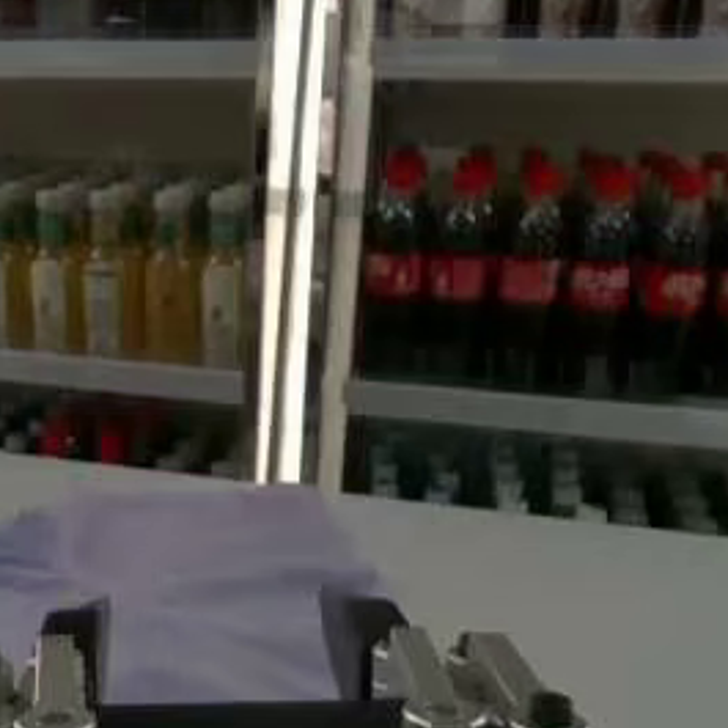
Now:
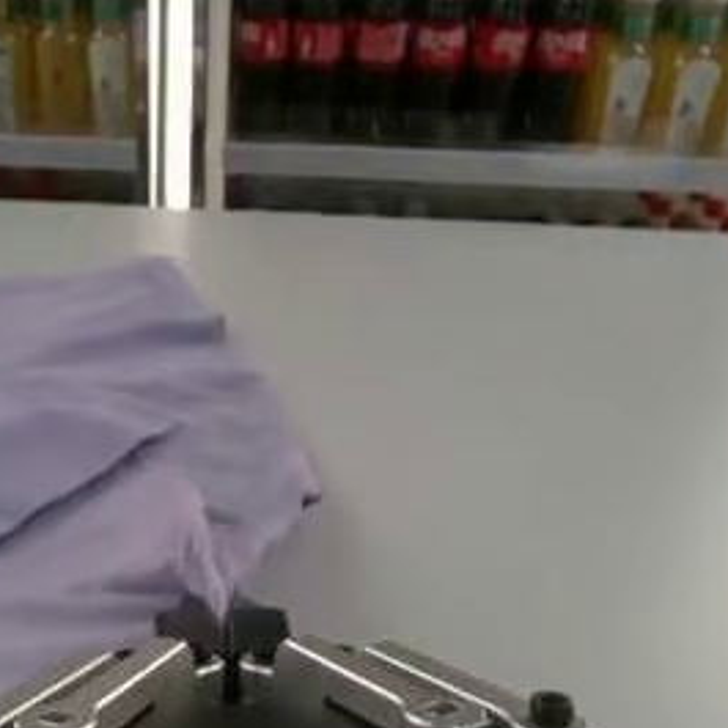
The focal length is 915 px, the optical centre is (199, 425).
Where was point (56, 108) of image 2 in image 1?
[163, 335]
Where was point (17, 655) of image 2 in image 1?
out of view
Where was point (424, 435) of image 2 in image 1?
out of view
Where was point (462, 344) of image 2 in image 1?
out of view
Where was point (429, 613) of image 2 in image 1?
out of view
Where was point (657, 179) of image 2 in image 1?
out of view
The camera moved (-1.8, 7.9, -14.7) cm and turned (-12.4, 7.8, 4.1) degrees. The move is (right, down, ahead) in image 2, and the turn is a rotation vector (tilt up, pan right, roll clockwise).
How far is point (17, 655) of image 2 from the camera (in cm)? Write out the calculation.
Same point in image 1: out of view, so can't triangulate
Depth by eye ≈ 27.3 cm
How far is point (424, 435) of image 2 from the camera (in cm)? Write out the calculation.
Same point in image 1: out of view, so can't triangulate
Depth by eye ≈ 40.9 cm
